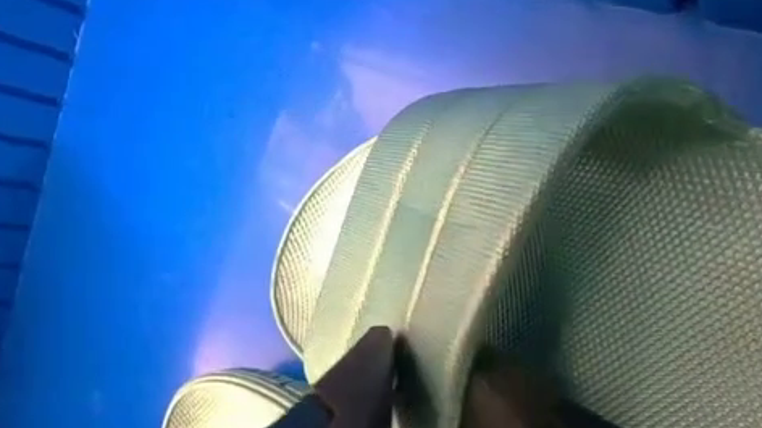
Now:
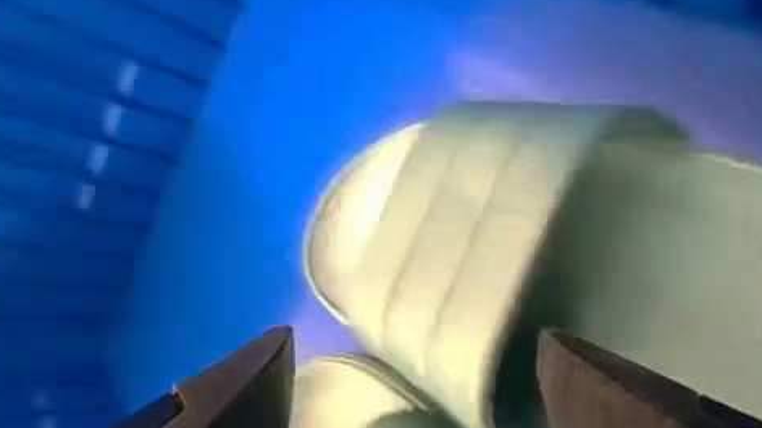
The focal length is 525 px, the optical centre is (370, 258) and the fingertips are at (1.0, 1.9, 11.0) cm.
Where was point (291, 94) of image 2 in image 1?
[162, 105]
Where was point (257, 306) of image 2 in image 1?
[162, 342]
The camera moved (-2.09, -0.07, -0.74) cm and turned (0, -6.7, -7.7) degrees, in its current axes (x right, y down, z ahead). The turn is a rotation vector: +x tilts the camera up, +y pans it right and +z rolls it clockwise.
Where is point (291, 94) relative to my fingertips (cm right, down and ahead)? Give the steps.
Same point in image 1: (162, 105)
Lens distortion: small
With the camera's turn undone = (162, 105) rotated by (0, 6.7, 7.7) degrees = (251, 89)
Shift in x = 251 - 291 = -40 px
Pixels from centre = 251 - 370 = -119 px
Depth = (focal length × move right - pixels from centre × move ahead) / shift = (525 × (-2.09) - (-119) × (-0.74)) / (-40) = (-1097.25 - 88.06) / (-40) = -1185.31 / (-40) = 29.6 cm
Right of the camera = (x - centre x) × depth / focal length = (291 - 370) × 29.6 / 525 = -4.5 cm
Down from the camera = (y - centre y) × depth / focal length = (94 - 258) × 29.6 / 525 = -9.2 cm
Offset = (right, down, depth) - fingertips = (-4.5, -9.2, 29.6) - (1.0, 1.9, 11.0) = (-5.5, -11.1, 18.6) cm
Between the fingers? no
